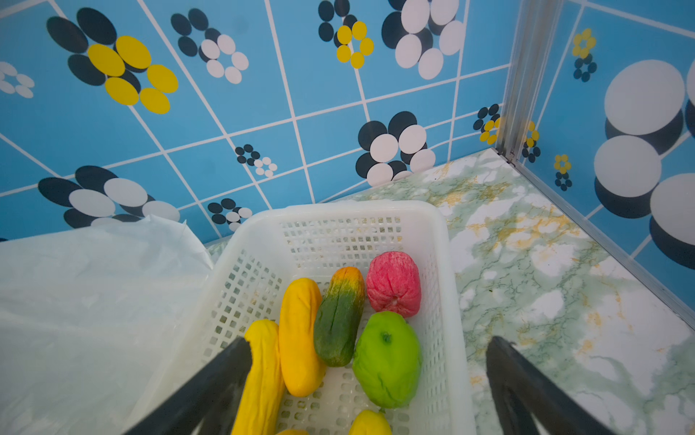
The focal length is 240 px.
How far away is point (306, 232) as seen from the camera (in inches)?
12.86

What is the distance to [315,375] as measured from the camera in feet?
0.803

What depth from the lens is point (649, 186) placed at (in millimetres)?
296

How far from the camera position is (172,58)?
0.310 meters

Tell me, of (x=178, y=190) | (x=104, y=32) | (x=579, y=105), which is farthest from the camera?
(x=178, y=190)

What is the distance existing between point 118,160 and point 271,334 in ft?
1.162

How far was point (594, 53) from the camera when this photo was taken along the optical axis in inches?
12.30

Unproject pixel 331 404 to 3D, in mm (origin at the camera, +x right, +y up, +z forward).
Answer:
(-38, -194, 258)

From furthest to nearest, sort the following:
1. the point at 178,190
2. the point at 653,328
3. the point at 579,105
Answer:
the point at 178,190 → the point at 579,105 → the point at 653,328

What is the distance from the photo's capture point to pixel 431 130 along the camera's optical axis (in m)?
0.456

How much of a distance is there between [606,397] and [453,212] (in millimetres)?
246

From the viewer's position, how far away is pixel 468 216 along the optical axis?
383 mm

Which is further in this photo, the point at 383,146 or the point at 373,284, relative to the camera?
the point at 383,146

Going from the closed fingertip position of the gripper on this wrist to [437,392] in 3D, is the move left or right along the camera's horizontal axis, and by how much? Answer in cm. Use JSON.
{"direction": "right", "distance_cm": 5.9}

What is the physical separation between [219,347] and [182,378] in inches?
1.54

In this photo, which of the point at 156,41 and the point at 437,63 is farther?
the point at 437,63

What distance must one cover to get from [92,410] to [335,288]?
0.352m

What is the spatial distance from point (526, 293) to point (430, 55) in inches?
13.43

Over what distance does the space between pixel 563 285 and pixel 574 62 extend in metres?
0.290

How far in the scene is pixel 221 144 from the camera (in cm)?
38.9

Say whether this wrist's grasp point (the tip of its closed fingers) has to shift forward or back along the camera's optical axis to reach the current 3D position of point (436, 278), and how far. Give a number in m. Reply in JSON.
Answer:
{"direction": "forward", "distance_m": 0.134}

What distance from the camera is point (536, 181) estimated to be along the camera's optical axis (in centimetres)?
46.0

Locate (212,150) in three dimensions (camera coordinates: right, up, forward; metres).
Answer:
(-0.250, 0.092, 0.391)

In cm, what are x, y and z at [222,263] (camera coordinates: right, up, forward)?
(-17.2, -5.9, 28.6)

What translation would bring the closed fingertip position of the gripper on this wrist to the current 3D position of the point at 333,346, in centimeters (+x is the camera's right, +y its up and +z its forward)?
(-3.1, -7.2, 13.8)

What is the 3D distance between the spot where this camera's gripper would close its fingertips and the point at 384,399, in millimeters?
166

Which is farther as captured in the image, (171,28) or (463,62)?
(463,62)
